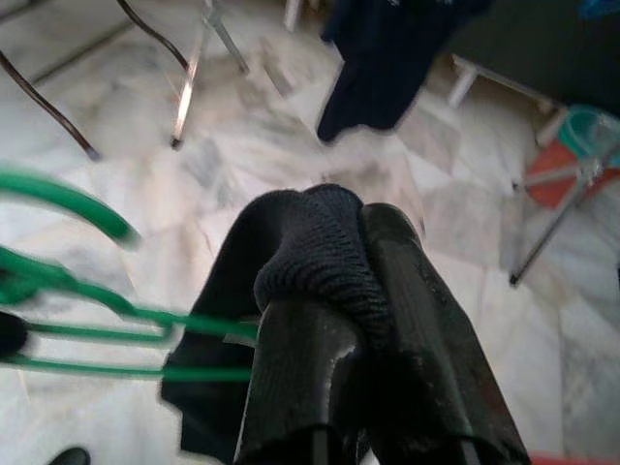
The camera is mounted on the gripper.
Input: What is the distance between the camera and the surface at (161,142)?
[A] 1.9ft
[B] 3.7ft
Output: B
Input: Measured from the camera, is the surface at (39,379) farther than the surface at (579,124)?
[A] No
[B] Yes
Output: A
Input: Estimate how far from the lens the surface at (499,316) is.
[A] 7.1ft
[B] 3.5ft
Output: B
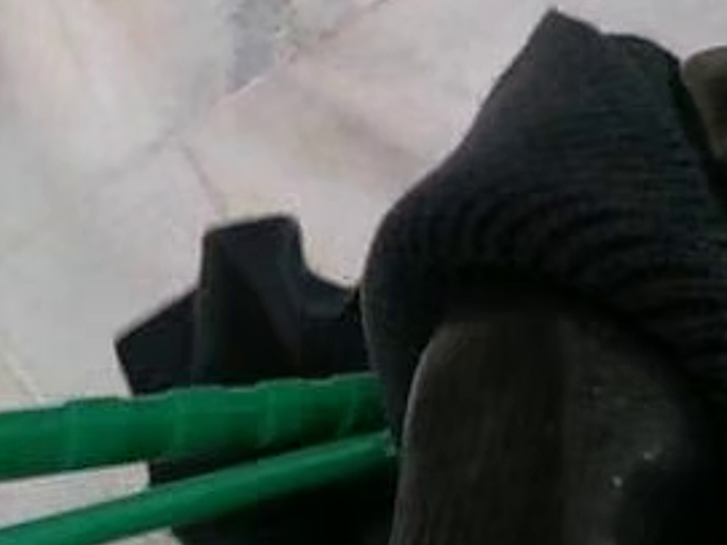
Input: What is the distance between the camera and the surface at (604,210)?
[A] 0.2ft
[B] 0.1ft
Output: A
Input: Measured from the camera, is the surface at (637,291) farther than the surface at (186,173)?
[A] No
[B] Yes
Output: A
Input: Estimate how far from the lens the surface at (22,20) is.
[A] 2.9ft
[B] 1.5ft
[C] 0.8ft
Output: A
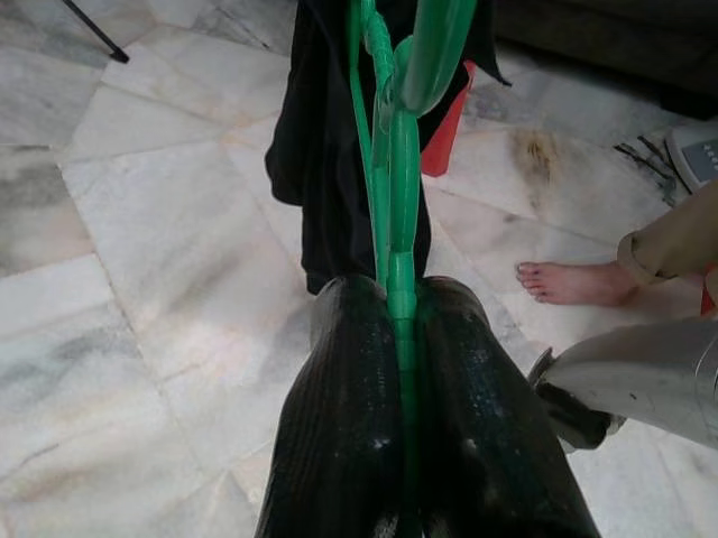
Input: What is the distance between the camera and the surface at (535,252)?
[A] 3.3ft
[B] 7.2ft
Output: A
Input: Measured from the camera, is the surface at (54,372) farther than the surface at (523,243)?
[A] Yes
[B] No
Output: B
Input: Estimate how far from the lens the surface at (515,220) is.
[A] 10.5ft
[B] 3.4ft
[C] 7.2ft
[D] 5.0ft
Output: B
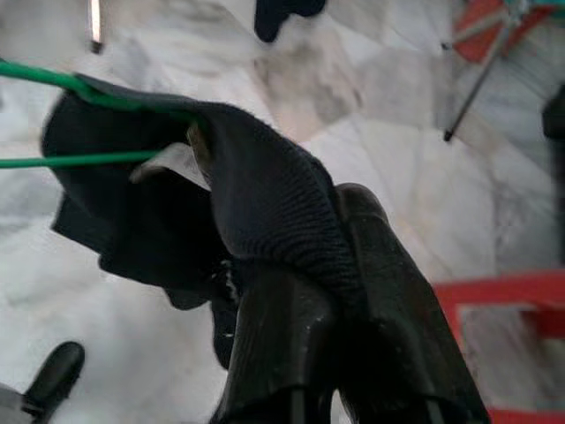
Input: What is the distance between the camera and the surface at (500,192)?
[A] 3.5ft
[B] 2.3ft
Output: A
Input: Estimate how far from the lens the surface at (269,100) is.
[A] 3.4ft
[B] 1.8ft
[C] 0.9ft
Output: A
